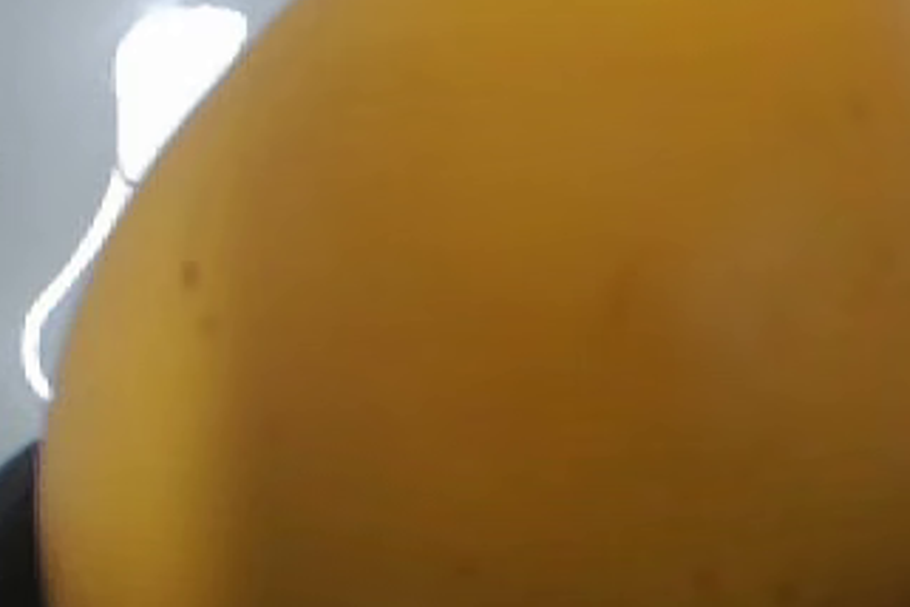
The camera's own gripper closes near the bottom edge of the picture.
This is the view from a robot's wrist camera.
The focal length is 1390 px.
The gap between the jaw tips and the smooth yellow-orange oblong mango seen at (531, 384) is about 5.0 centimeters.
